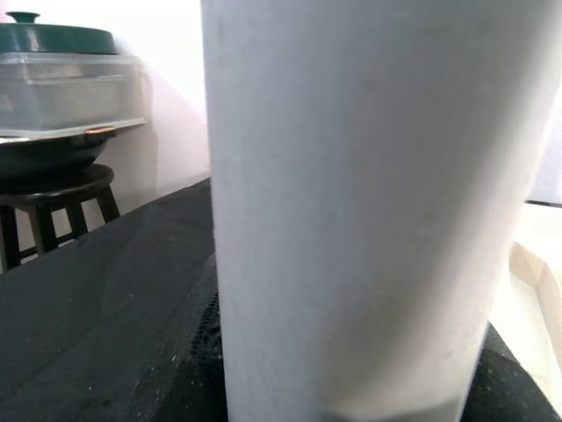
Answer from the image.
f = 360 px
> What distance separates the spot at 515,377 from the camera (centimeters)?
6.3 cm
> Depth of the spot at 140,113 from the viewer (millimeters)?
804 mm
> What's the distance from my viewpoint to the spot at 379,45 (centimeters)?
3.6 cm
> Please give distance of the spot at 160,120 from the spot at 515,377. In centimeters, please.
87.0 cm
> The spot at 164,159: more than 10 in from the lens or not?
Yep
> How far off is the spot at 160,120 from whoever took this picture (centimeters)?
83.5 cm
